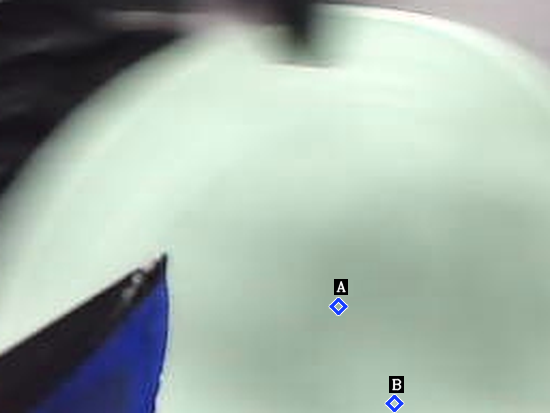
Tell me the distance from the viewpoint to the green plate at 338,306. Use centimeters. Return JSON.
{"answer_cm": 33.4}

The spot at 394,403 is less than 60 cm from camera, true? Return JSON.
{"answer": true}

